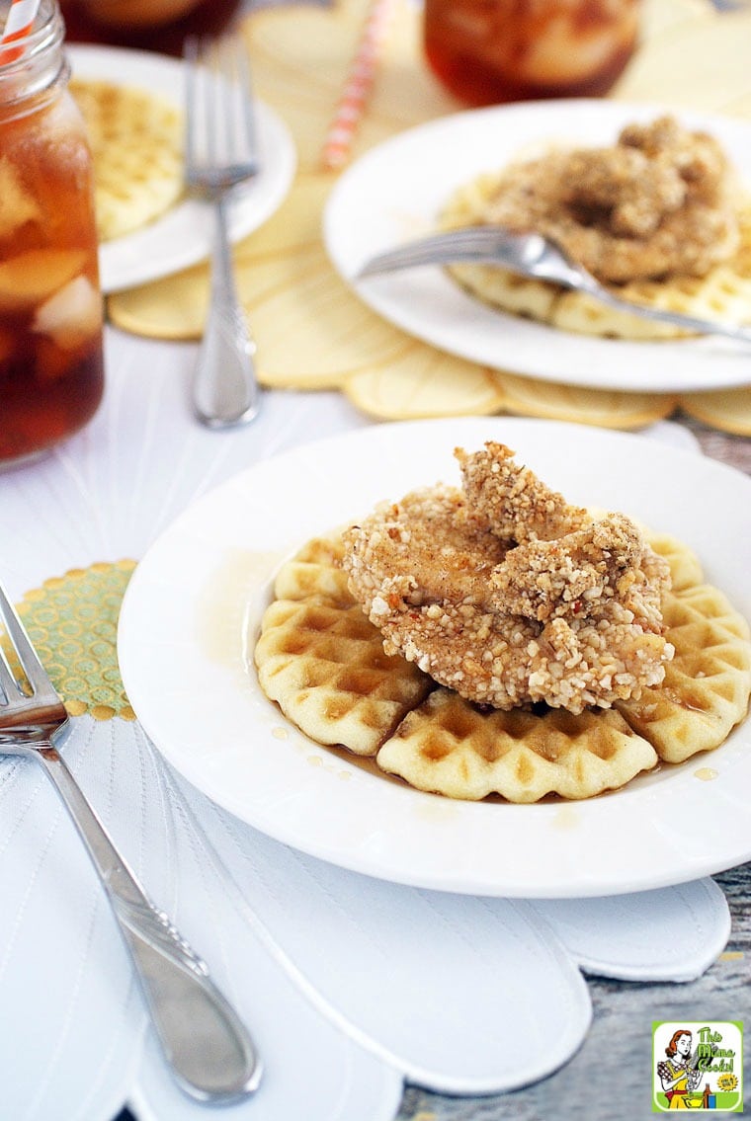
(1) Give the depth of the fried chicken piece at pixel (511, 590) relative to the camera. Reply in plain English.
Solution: Relative to the camera, the fried chicken piece at pixel (511, 590) sits at a depth of 0.527 m.
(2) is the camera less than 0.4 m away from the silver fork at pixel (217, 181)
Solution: No.
